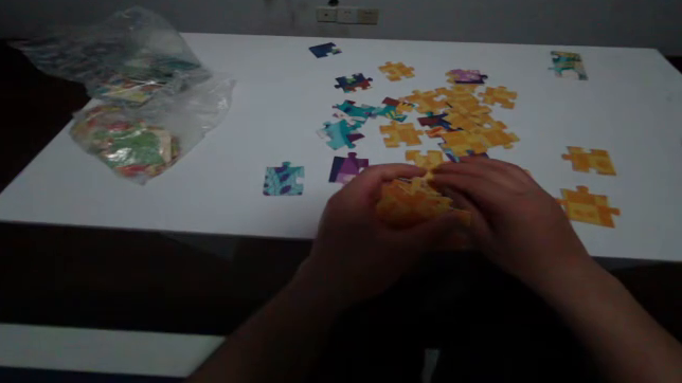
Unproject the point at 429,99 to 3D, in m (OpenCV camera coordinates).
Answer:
(0.127, -0.171, 0.438)

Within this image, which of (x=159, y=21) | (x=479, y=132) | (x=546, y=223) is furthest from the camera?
(x=479, y=132)

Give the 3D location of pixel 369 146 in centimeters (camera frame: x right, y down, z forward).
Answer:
(3.7, -7.4, 40.4)

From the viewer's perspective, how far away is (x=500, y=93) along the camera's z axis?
44.2 cm

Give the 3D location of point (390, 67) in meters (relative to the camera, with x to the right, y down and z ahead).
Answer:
(0.080, -0.256, 0.471)

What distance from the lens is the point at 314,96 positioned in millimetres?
443

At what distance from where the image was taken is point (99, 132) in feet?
1.21

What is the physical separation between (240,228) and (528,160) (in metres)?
0.34

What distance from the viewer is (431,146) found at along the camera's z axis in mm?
402

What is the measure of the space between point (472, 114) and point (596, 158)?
0.520ft

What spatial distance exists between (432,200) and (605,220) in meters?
0.22

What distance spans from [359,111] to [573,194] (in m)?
0.28

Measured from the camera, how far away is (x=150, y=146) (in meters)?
0.37

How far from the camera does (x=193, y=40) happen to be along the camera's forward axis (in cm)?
52.6

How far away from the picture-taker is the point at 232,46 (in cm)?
51.1

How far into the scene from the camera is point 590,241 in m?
0.34

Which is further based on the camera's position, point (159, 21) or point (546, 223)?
point (159, 21)

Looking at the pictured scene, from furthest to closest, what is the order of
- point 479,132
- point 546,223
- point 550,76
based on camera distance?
point 550,76, point 479,132, point 546,223

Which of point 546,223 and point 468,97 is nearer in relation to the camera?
point 546,223

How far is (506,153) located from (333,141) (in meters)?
0.21

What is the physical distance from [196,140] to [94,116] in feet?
0.41

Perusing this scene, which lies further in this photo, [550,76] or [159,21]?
[550,76]

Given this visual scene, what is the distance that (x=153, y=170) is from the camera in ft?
1.27
